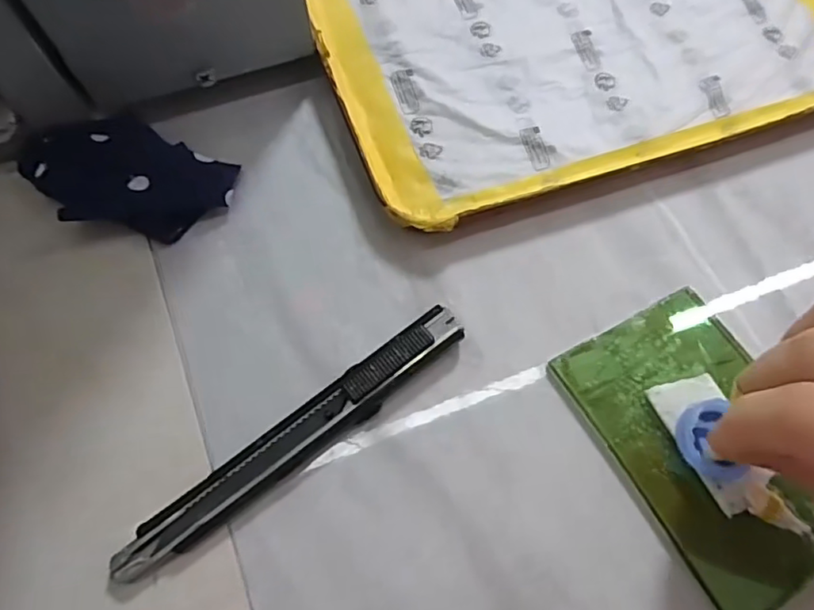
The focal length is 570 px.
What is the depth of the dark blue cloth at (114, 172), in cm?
22.1
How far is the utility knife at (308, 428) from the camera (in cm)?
19.6
